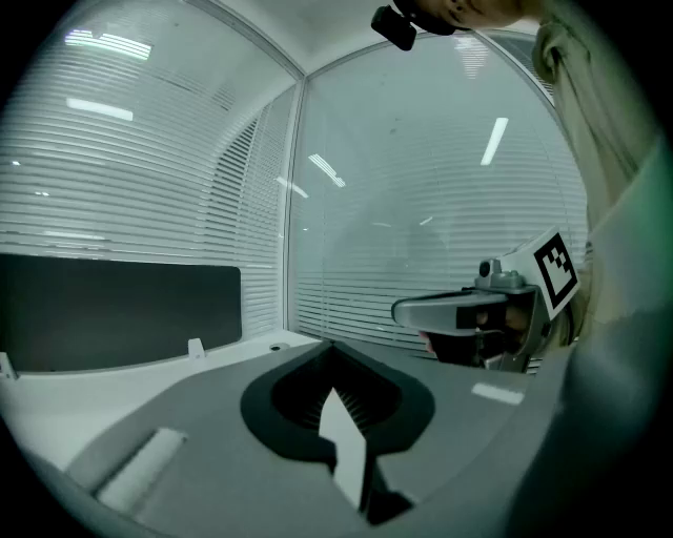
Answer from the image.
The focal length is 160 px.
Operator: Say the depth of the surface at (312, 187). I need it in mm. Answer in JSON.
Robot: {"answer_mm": 655}
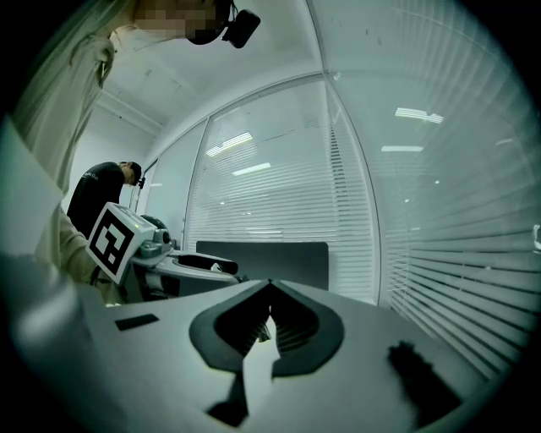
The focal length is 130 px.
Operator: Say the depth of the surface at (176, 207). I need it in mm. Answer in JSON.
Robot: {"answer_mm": 965}
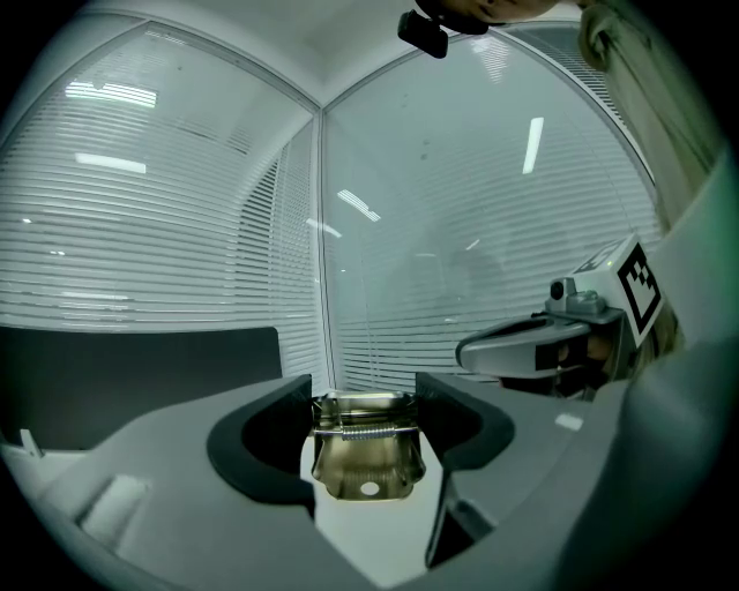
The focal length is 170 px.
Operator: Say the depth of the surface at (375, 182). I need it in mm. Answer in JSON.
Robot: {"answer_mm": 606}
